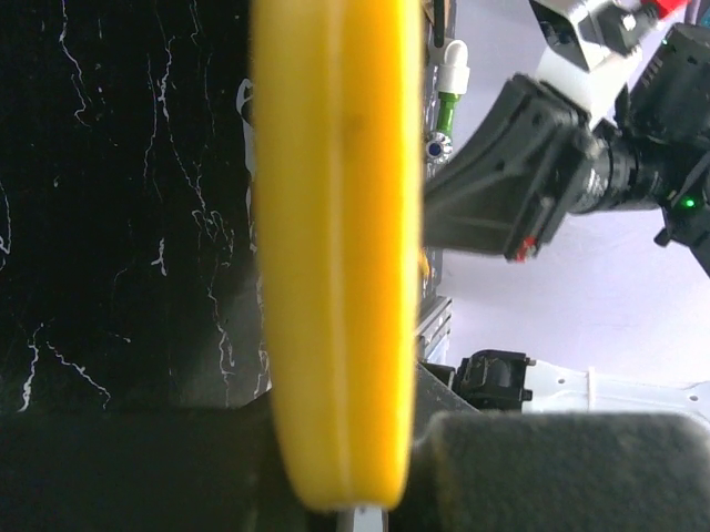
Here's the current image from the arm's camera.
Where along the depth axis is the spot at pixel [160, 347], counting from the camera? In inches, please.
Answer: About 8.3 inches
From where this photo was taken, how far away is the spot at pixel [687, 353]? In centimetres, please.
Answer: About 70.8 centimetres
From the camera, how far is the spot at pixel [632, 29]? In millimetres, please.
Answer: About 239 millimetres
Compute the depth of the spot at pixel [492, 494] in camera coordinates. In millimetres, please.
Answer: About 30 millimetres
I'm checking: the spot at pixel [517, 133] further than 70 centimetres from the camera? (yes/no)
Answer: No
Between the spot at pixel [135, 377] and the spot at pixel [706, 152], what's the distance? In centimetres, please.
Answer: About 35.2 centimetres
